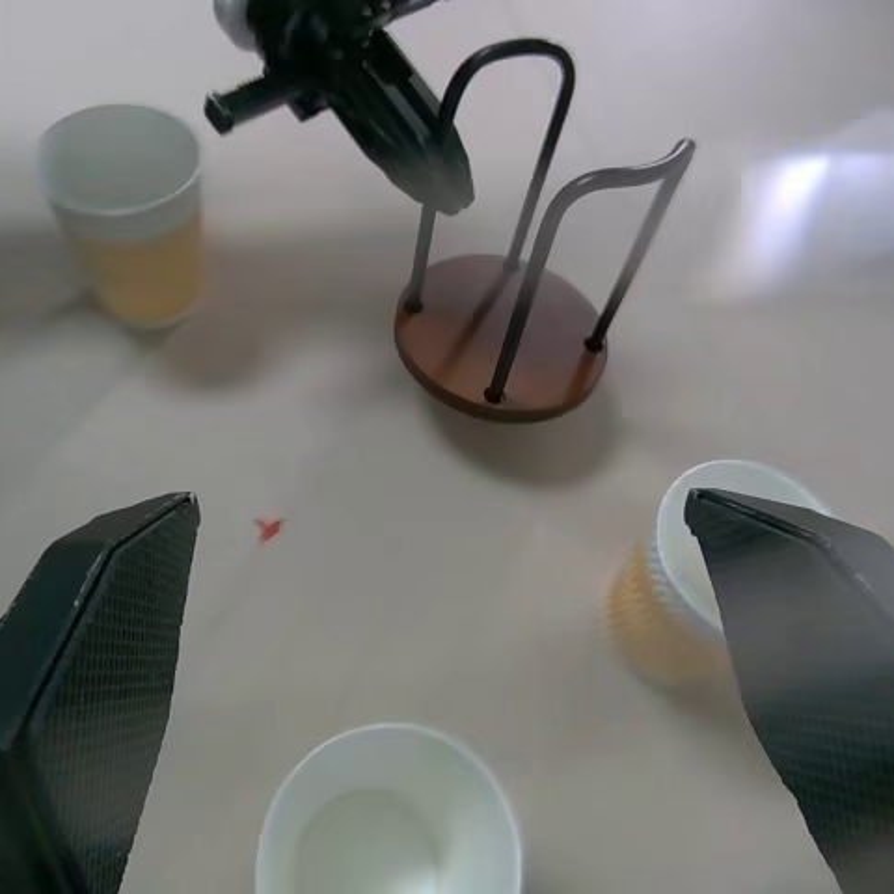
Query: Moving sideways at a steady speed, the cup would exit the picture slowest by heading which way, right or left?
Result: right
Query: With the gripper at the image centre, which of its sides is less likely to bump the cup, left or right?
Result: right
